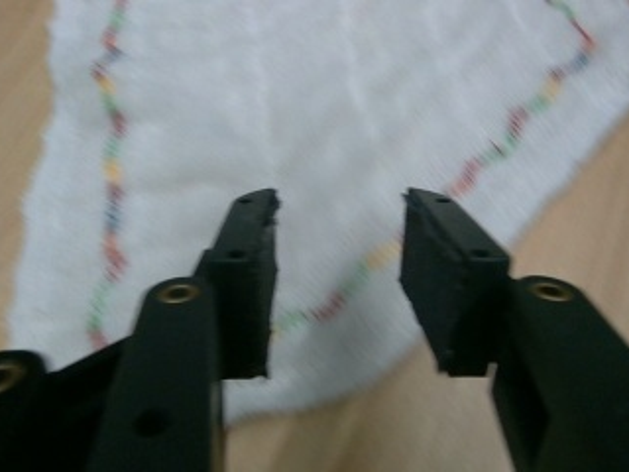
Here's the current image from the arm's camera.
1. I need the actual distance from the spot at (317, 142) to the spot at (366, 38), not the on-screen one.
approximately 62 mm
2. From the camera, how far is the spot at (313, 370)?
approximately 135 mm
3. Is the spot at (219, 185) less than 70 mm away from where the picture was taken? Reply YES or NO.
NO
